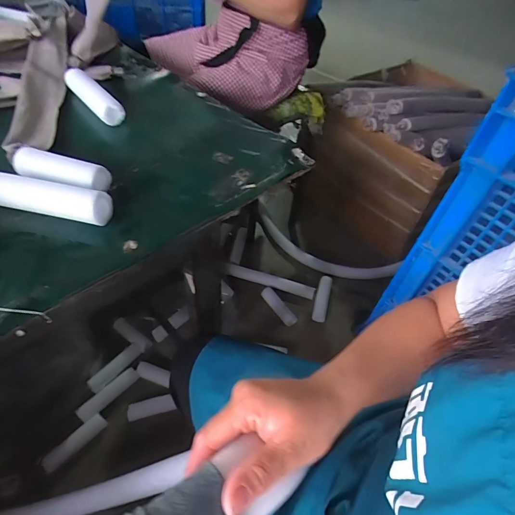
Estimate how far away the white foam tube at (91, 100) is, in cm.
66.7
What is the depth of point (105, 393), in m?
0.96
